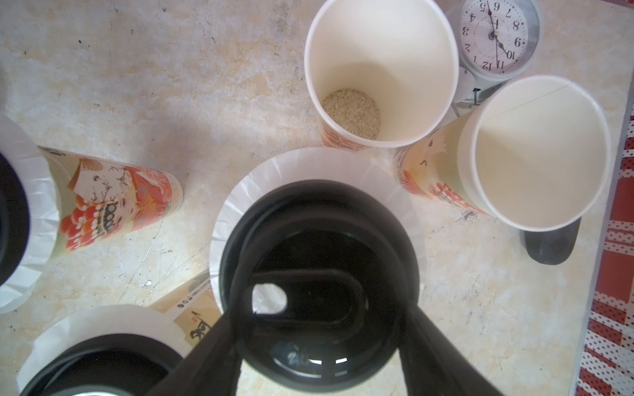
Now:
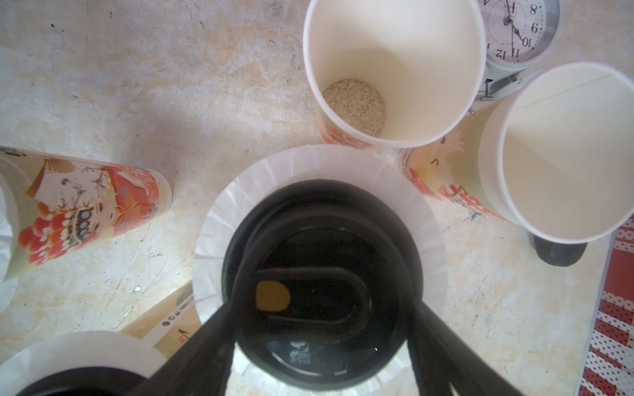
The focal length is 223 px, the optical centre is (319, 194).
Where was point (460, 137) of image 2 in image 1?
[444, 140]
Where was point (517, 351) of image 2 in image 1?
[511, 348]
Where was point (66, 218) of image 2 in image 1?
[97, 210]
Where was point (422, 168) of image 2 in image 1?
[413, 169]
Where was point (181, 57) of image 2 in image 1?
[194, 69]
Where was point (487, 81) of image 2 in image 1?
[476, 90]
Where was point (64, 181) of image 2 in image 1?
[95, 178]
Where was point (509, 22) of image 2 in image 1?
[494, 37]
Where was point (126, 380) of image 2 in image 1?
[151, 345]
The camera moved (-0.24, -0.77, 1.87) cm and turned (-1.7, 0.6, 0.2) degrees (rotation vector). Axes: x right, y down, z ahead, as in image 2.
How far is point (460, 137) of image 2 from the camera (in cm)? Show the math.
Match in image 1: (444, 140)
Lens distortion: small
Corrected for the turn = (444, 140) rotated by (1.7, -0.6, -0.2) degrees = (442, 133)
Shift in x = 442 - 460 = -18 px
Pixels from centre = 442 - 319 = 123 px
Depth = (focal length * move right - pixels from centre * move ahead) / shift = (223 * (-0.24) - 123 * 1.87) / (-18) = (-53.52 - 230.01) / (-18) = -283.53 / (-18) = 15.8 cm
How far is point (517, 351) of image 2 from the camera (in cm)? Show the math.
Match in image 1: (511, 348)
Lens distortion: small, but non-square pixels can throw off triangulation
Depth ≈ 31.1 cm
